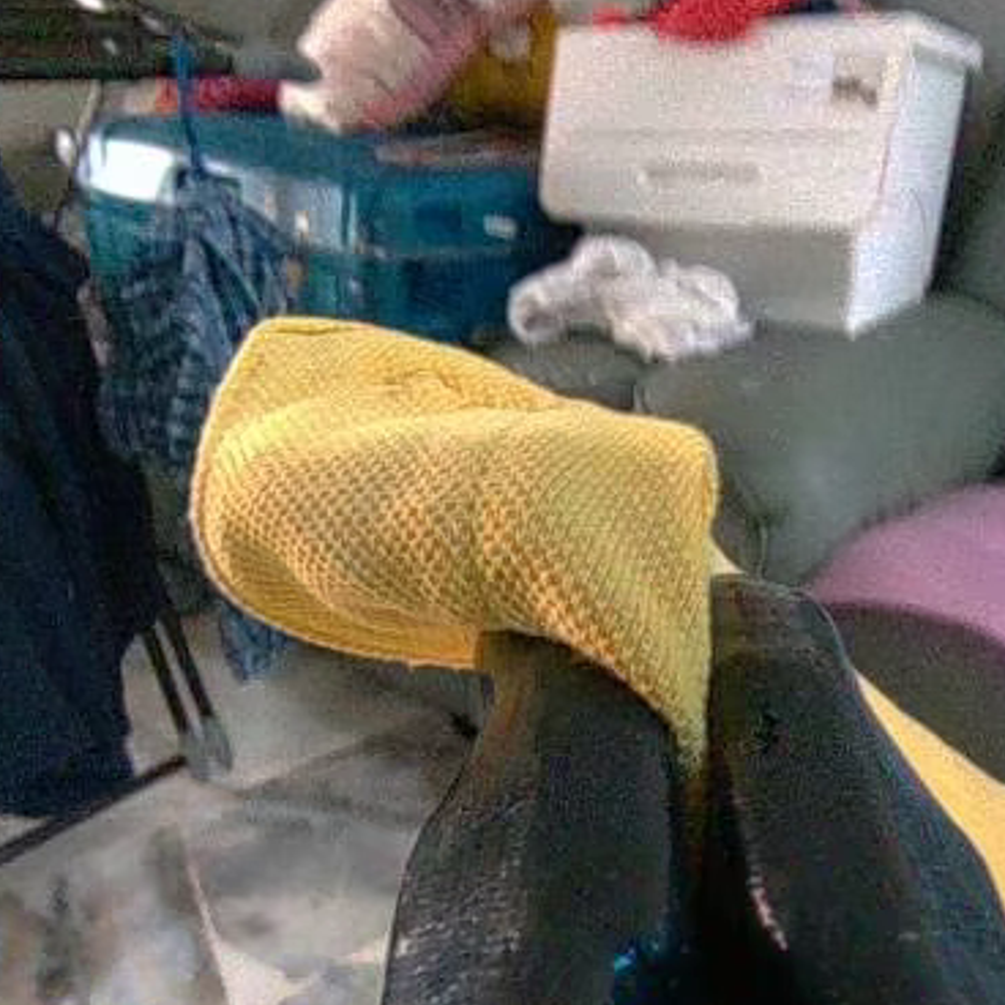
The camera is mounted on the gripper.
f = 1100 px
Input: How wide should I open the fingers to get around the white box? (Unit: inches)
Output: I'd put it at 9.4 inches.
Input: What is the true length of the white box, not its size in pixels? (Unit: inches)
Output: Looks like 17.7 inches.
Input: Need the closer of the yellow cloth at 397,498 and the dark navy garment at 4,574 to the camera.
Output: The yellow cloth is in front.
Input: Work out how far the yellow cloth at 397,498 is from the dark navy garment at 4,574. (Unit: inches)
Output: Around 30.4 inches.
